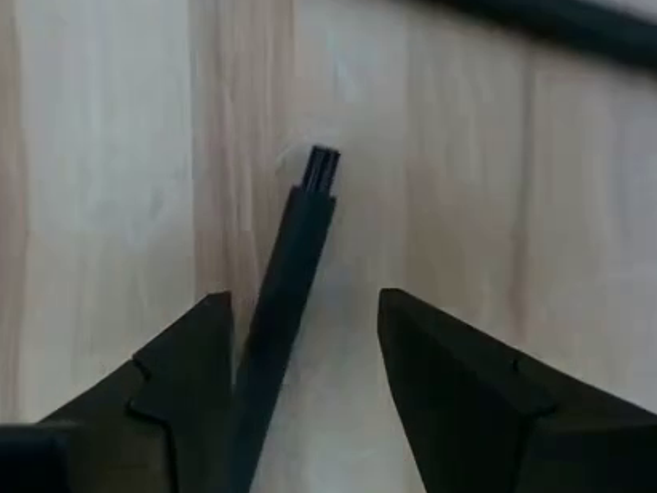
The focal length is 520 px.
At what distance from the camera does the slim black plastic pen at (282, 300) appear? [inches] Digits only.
4.4

